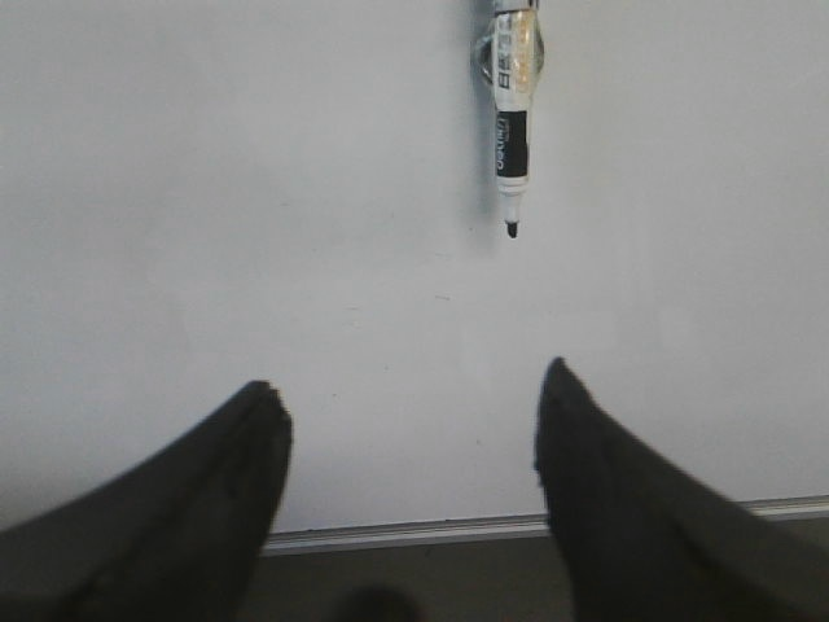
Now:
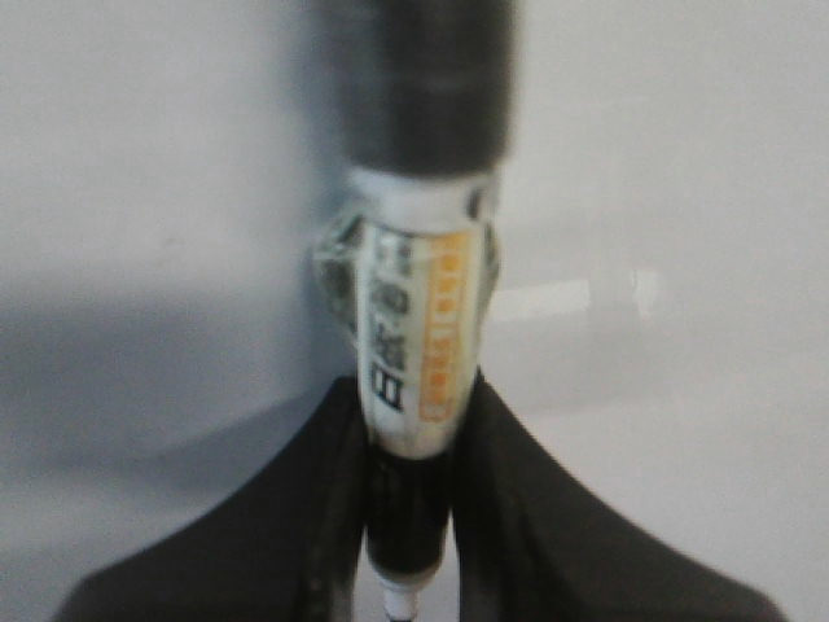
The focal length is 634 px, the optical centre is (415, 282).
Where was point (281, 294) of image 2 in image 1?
[455, 73]
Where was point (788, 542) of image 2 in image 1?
[693, 273]
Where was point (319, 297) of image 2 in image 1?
[469, 76]
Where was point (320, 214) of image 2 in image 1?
[475, 38]
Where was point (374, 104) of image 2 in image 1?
out of view
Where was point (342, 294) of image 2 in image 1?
[482, 64]
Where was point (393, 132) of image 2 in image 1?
out of view
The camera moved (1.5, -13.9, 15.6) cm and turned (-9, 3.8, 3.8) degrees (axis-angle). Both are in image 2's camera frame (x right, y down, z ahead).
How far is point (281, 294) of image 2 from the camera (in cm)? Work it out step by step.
Same point in image 1: (455, 73)
Lens distortion: small
Without the rotation = (455, 73) rotated by (9, -3.8, -3.8) degrees = (396, -45)
Shift in y = -45 - 294 = -339 px
Pixels from centre = -45 - 282 = -327 px
Depth = (focal length · move down - pixels from centre · move ahead) / shift = (634 · (-13.9) - (-327) · 15.6) / (-339) = (-8812.6 - (-5101.2)) / (-339) = -3711.4 / (-339) = 10.9 cm
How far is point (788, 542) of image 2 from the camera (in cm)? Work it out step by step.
Same point in image 1: (693, 273)
Lens distortion: small
Without the rotation = (693, 273) rotated by (9, -3.8, -3.8) degrees = (644, 157)
Shift in y = 157 - 542 = -385 px
Pixels from centre = 157 - 282 = -125 px
Depth = (focal length · move down - pixels from centre · move ahead) / shift = (634 · (-13.9) - (-125) · 15.6) / (-385) = (-8812.6 - (-1950)) / (-385) = -6862.6 / (-385) = 17.8 cm
